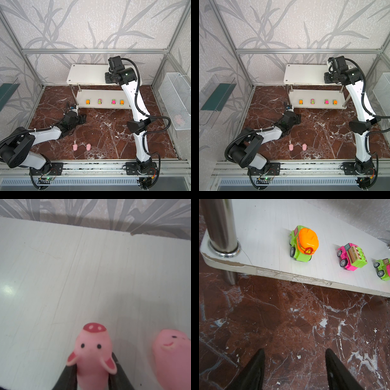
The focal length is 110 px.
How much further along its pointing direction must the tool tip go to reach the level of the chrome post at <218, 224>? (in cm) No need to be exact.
approximately 4 cm
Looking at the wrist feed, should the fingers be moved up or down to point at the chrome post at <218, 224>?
up
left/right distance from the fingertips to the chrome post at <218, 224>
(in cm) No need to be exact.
left by 6 cm
